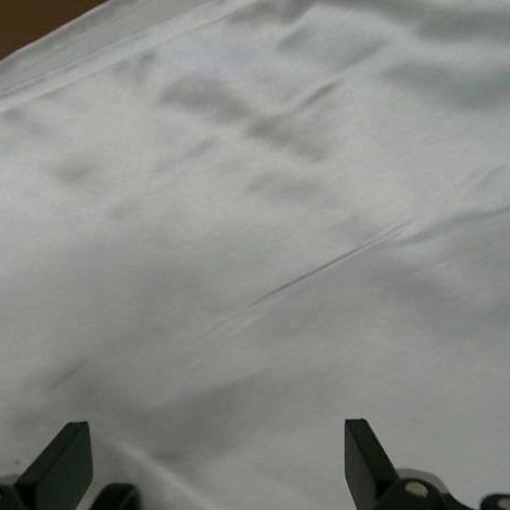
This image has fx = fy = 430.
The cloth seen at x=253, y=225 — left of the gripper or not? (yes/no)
No.
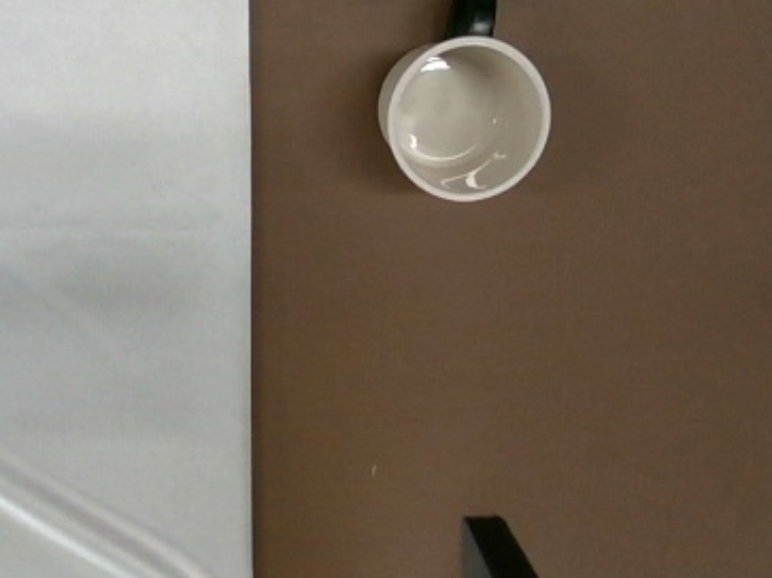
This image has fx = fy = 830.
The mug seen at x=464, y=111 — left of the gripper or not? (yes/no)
No.
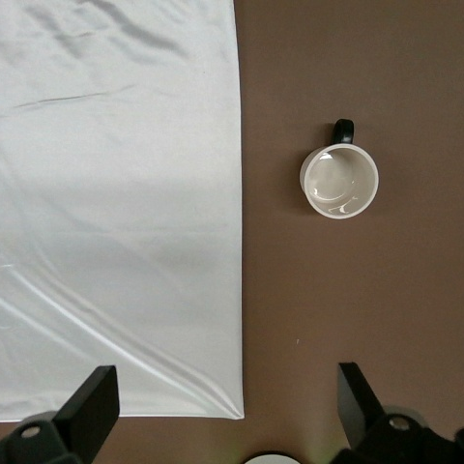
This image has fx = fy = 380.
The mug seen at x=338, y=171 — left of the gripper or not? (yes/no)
No.
